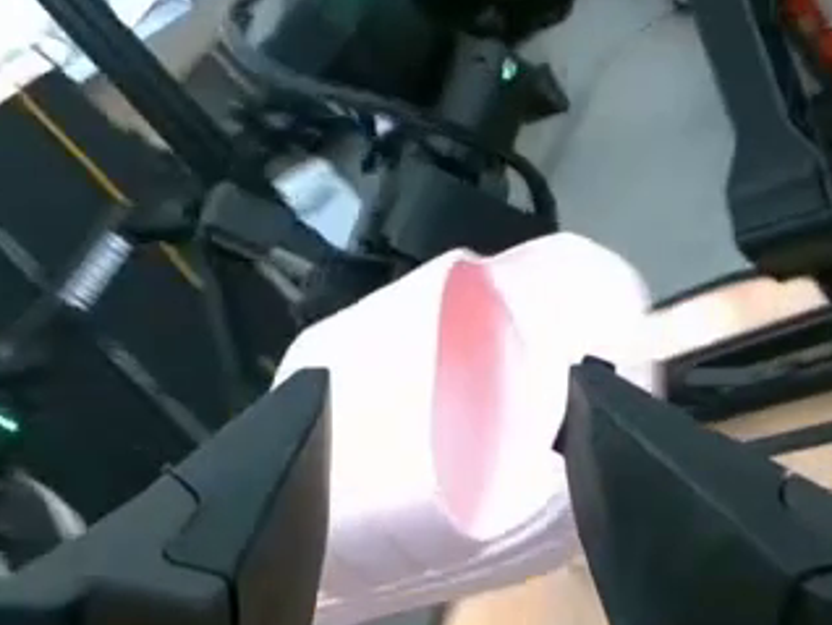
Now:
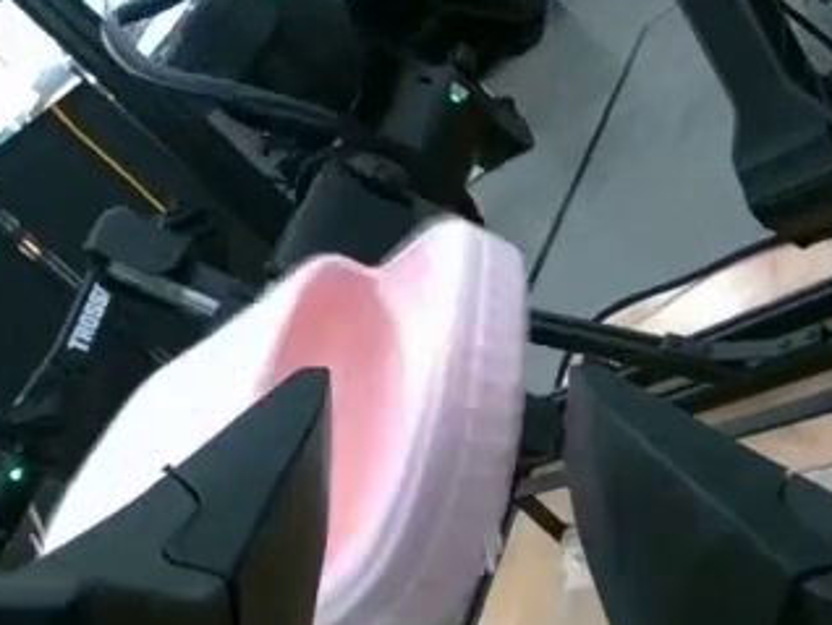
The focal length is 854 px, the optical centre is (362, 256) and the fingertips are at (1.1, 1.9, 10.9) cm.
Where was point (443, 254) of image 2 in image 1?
[556, 254]
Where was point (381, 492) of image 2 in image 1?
[496, 484]
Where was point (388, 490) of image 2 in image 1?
[507, 482]
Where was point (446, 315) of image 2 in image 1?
[566, 312]
